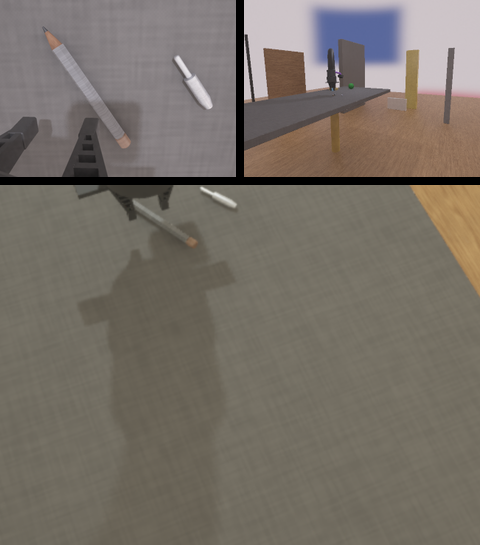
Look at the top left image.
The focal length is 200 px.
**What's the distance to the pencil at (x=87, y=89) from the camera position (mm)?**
139

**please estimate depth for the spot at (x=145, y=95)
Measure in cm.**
15.0

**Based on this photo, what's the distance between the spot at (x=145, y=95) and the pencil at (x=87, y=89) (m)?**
0.043

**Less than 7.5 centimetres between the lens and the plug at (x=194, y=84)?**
No

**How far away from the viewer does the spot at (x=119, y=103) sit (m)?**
0.152

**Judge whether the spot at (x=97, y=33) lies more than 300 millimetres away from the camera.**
No

